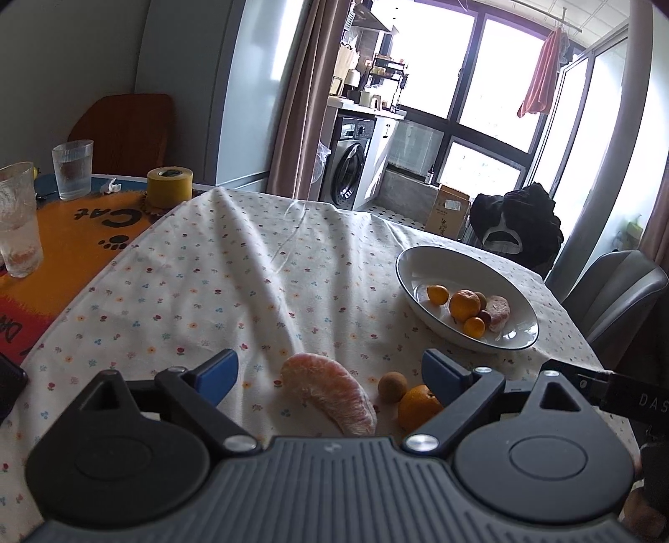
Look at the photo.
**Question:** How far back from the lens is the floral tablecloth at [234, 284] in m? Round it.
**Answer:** About 0.3 m.

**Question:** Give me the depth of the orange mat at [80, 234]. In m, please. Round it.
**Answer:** About 0.3 m.

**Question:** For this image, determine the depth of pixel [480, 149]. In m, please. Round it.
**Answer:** About 2.4 m.

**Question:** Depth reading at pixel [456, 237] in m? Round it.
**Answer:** About 2.4 m.

